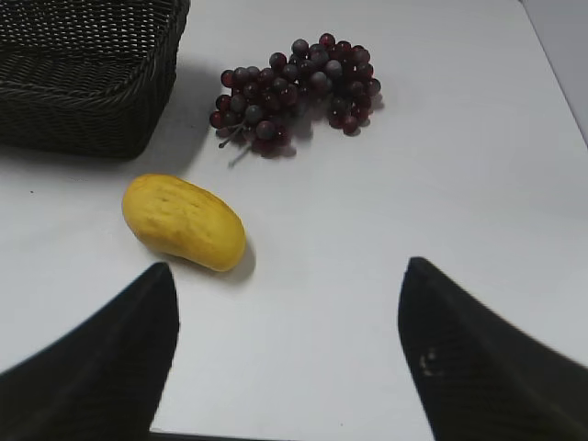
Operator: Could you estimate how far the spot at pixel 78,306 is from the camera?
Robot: 13.6 inches
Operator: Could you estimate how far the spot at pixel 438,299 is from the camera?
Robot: 3.8 inches
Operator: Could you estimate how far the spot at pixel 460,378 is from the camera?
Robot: 3.4 inches
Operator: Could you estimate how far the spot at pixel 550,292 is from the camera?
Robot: 14.0 inches
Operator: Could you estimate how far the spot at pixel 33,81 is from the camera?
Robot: 19.5 inches
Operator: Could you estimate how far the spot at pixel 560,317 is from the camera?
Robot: 13.5 inches
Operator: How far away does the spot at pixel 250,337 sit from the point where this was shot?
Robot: 13.0 inches
